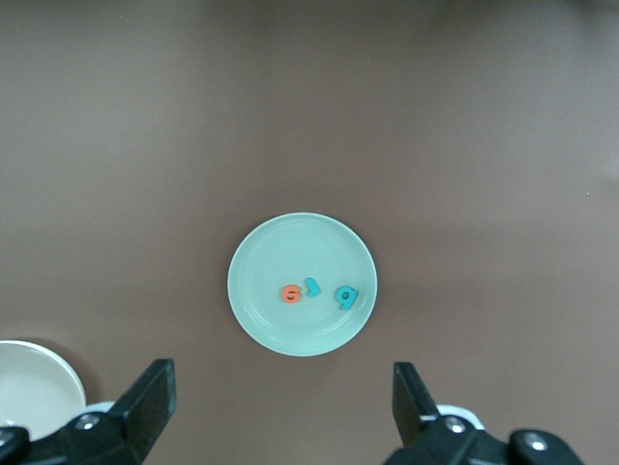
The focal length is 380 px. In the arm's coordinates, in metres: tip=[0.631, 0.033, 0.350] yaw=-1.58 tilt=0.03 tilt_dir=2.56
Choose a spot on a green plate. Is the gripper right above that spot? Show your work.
Green plate: pixel (310, 252)
Spot straight below the gripper: (305, 242)
Error right in the picture ~ 0.007 m
Error up in the picture ~ -0.014 m
Picture right, in the arm's axes = (cos(yaw), sin(yaw)) = (cos(-1.58), sin(-1.58)) = (-0.009, -1.000)
Picture up, in the arm's axes = (-sin(yaw), cos(yaw)) = (1.000, -0.009)
Move = error right * picture right + error up * picture up = 0.007 * (-0.009, -1.000) + (-0.014) * (1.000, -0.009) = (-0.014, -0.007) m
New position = tip + move = (0.631, 0.033) + (-0.014, -0.007) = (0.617, 0.026) m
Length of the move = sqrt((-0.014)**2 + (-0.007)**2) = 0.016 m
Lined up (within 0.02 m)? 0.016 < 0.02, so yes
